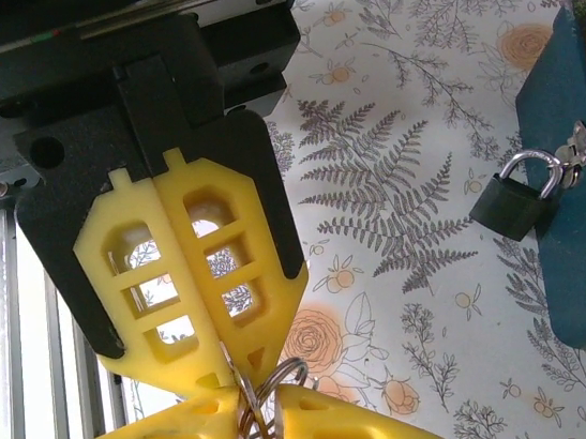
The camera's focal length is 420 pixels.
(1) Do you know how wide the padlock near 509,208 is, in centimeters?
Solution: 3.7
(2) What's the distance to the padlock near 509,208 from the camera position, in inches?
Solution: 9.0
